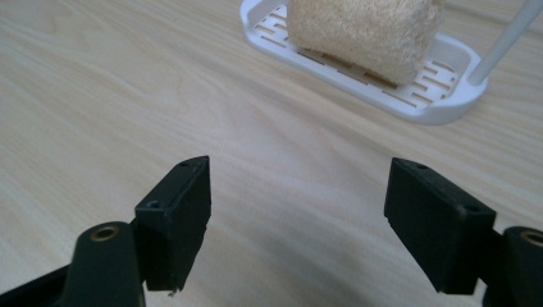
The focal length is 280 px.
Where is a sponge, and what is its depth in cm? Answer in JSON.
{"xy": [375, 33], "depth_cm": 13.7}
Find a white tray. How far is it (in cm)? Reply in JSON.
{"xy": [415, 105], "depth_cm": 16.6}
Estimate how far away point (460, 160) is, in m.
0.148
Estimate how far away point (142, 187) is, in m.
0.146
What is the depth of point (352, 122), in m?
0.163
